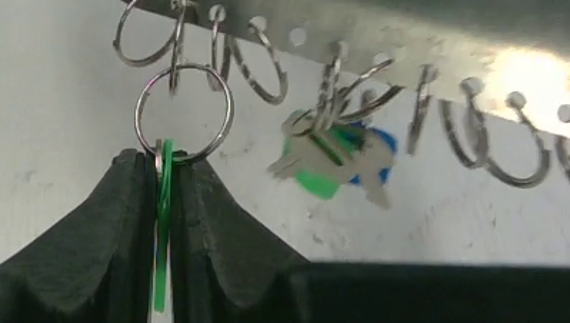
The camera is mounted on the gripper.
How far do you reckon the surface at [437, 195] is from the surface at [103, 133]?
175 millimetres.
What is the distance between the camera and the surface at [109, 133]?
329 millimetres.
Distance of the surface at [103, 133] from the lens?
329 millimetres.
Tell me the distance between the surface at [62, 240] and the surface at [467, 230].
264 millimetres.
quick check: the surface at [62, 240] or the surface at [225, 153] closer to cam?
The surface at [62, 240].
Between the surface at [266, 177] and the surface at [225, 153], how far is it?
25 millimetres.
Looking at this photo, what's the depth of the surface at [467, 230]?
321 millimetres.
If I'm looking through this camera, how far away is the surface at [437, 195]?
327 millimetres.
